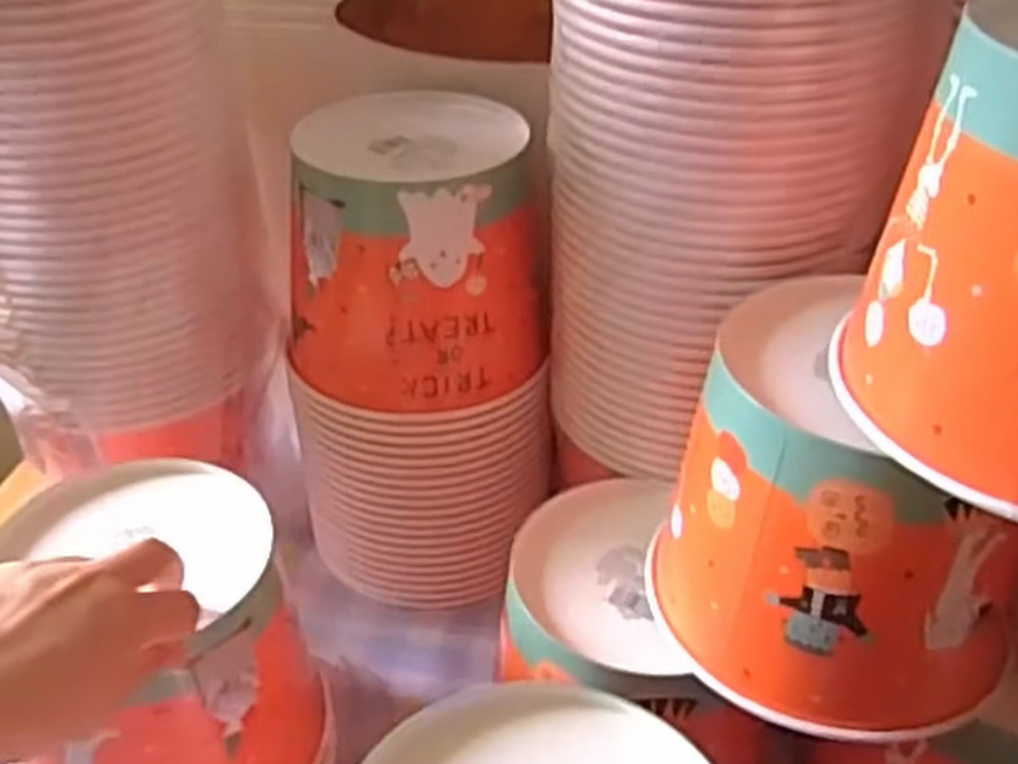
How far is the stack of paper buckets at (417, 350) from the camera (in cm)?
61.8
